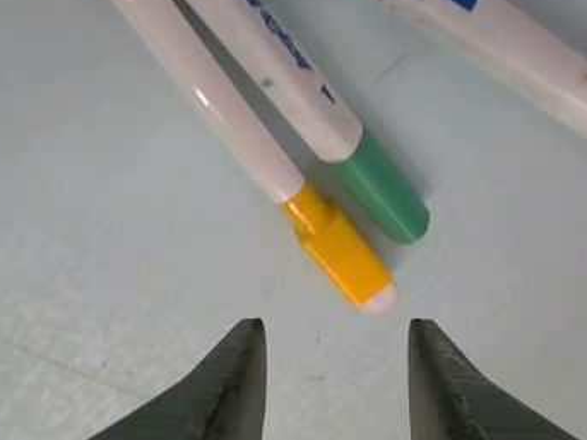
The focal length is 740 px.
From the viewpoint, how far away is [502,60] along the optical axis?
0.16m

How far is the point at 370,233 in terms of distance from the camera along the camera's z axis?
0.19m

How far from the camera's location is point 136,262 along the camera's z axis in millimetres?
183

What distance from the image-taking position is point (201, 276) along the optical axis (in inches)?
7.40

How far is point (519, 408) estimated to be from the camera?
9.5 centimetres

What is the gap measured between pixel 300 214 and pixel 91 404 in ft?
0.26

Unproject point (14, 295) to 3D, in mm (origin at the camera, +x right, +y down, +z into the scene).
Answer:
(-67, 18, 182)

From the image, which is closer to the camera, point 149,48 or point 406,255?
point 149,48

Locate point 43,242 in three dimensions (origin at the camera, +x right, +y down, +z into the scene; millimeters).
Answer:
(-58, 5, 177)

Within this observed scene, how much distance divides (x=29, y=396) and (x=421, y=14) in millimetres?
137

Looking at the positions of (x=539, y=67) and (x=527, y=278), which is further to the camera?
(x=527, y=278)

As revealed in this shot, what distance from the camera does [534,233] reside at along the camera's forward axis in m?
0.20

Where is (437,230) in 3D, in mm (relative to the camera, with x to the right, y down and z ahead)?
(38, 3, 193)

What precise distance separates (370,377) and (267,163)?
7.8 centimetres

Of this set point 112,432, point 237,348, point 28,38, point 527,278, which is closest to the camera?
point 112,432

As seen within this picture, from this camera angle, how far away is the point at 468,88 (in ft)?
0.58

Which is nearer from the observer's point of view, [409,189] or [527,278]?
[409,189]

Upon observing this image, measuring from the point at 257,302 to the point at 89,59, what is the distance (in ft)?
0.24

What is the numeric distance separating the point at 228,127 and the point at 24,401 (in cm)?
9.3

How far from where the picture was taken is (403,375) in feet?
0.70

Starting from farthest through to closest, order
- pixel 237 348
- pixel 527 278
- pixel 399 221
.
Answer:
pixel 527 278 → pixel 399 221 → pixel 237 348

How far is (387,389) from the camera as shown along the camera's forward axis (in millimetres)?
215

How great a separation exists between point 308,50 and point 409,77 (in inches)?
0.99
